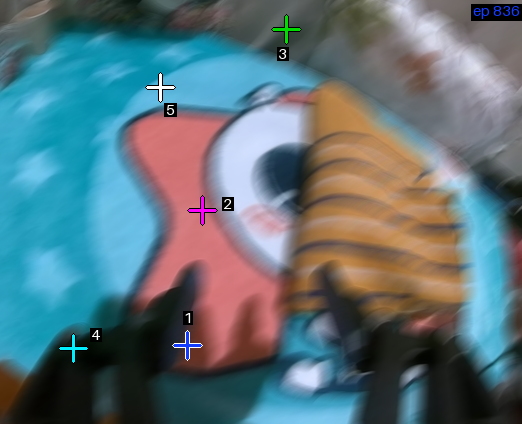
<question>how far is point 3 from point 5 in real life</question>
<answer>9.8 inches</answer>
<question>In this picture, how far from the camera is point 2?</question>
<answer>9.2 inches</answer>
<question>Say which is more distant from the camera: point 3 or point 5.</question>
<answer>point 3</answer>
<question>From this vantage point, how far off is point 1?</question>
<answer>7.1 inches</answer>
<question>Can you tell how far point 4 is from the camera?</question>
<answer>2.2 inches</answer>
